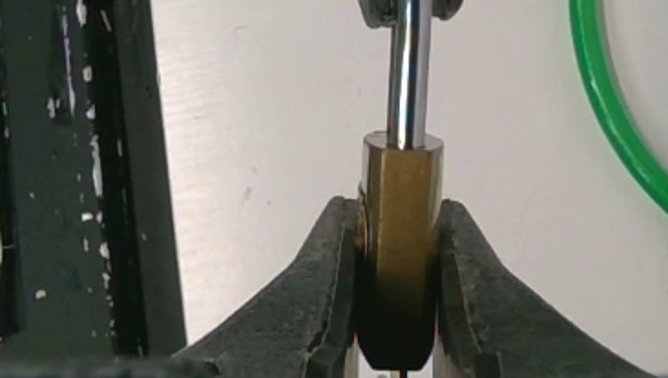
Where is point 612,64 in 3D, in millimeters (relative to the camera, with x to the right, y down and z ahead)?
(122, -54, 333)

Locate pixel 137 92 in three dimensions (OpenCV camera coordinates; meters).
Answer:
(-0.089, -0.045, 0.370)

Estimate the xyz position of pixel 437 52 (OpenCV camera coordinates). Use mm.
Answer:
(46, -61, 346)

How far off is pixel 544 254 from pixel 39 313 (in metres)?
0.220

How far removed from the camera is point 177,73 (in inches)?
14.30

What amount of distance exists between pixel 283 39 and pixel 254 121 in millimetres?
40

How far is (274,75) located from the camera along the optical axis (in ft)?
1.169

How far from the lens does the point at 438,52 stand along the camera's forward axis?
0.345m

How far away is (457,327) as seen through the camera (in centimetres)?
9.0

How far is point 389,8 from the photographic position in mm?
123

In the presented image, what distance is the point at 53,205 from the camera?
364mm

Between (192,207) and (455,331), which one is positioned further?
(192,207)

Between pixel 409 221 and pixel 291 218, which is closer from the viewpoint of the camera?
pixel 409 221

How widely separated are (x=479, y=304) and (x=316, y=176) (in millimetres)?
257

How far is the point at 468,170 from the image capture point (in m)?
0.339

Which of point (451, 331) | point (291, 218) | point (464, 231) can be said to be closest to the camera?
point (451, 331)

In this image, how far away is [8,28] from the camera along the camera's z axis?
0.375 metres

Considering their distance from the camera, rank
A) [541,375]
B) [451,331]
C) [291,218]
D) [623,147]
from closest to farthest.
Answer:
[541,375] → [451,331] → [623,147] → [291,218]

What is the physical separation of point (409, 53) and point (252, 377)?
5.8 cm

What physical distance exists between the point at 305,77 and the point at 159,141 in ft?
0.239

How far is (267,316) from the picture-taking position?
9.2cm

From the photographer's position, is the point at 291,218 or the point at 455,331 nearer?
the point at 455,331

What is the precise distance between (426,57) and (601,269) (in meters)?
0.239
